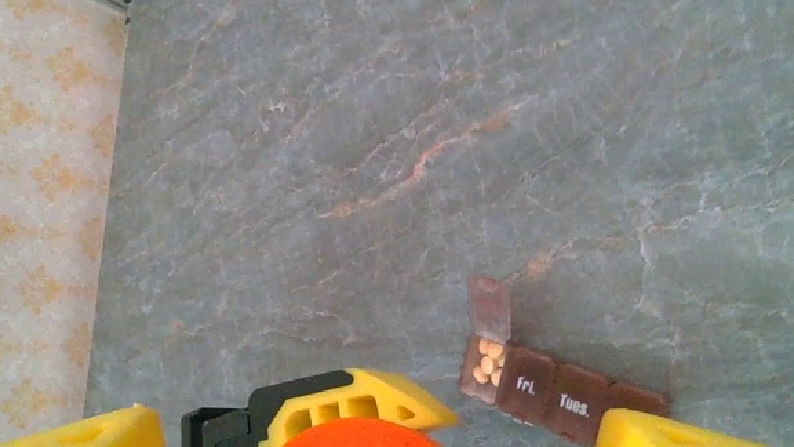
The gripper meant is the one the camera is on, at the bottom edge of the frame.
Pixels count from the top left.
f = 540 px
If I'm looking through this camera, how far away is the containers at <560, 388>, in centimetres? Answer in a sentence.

As far as I can tell, the containers at <560, 388> are 29.6 cm from the camera.

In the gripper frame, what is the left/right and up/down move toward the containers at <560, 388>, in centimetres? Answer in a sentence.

The sideways and vertical offset from the gripper's axis to the containers at <560, 388> is 9.9 cm right and 13.4 cm down.

